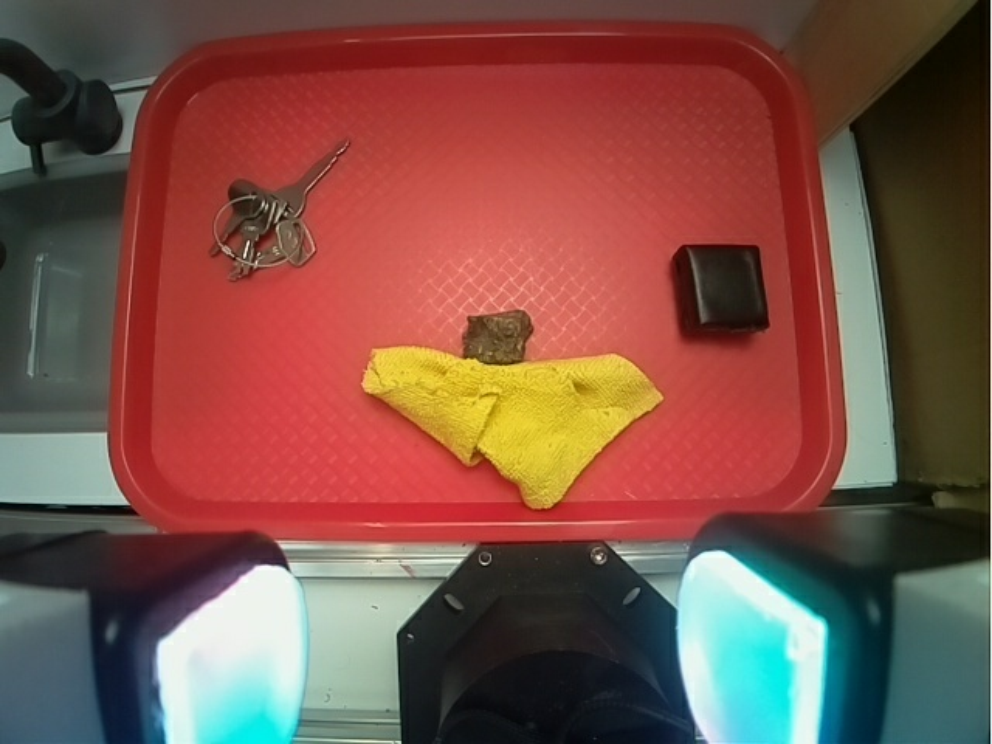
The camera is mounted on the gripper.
* **width of the small brown-grey rock seen at (498, 337) in scene (metres):** 0.038
* **the red tray seen at (465, 47) ↔ the small black box seen at (719, 287) distance (metres):** 0.215
* **the yellow cloth seen at (520, 406) ↔ the small brown-grey rock seen at (498, 337) distance (metres):** 0.042
